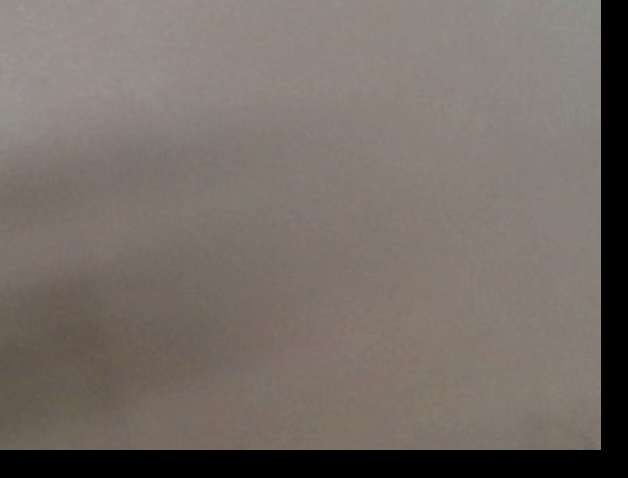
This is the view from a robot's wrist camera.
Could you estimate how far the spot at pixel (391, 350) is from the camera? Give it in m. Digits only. 0.485
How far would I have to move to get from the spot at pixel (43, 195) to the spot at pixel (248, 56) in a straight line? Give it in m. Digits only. 0.128
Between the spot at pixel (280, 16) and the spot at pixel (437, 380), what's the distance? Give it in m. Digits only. 0.226
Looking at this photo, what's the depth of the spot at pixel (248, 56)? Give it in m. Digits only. 0.434
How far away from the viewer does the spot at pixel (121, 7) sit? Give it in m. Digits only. 0.408
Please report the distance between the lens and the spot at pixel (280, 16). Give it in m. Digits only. 0.437
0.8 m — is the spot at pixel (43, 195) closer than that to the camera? yes
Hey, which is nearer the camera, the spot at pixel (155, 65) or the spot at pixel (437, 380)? spot at pixel (155, 65)
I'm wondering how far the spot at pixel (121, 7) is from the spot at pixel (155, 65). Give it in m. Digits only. 0.034
